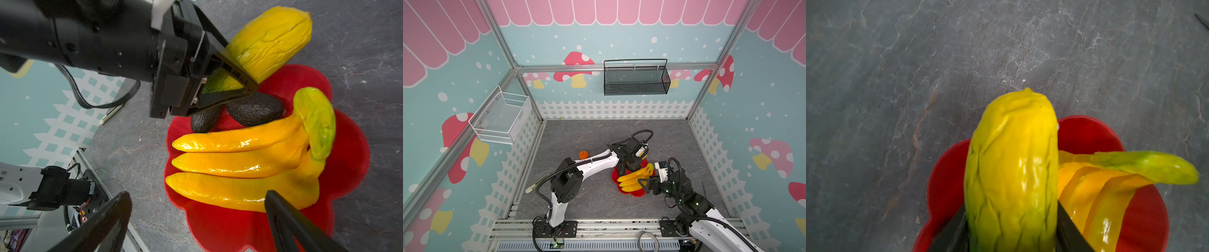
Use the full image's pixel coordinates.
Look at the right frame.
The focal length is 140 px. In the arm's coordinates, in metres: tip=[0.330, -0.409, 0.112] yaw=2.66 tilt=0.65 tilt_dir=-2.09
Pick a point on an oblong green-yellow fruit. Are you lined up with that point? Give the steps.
Oblong green-yellow fruit: at (1013, 170)
Spot straight below the gripper: (1007, 204)
Error right in the picture ~ 0.000 m
Error up in the picture ~ 0.025 m
Picture right, in the arm's axes = (cos(yaw), sin(yaw)) = (cos(2.66), sin(2.66)) = (-0.886, 0.463)
Picture up, in the arm's axes = (-sin(yaw), cos(yaw)) = (-0.463, -0.886)
Move = error right * picture right + error up * picture up = 0.000 * (-0.886, 0.463) + 0.025 * (-0.463, -0.886) = (-0.012, -0.022) m
Goal = tip + move = (0.330, -0.409) + (-0.012, -0.022) = (0.318, -0.431) m
Length of the move = sqrt((-0.012)**2 + (-0.022)**2) = 0.025 m
Lined up (within 0.02 m)? 0.025 >= 0.02, so no
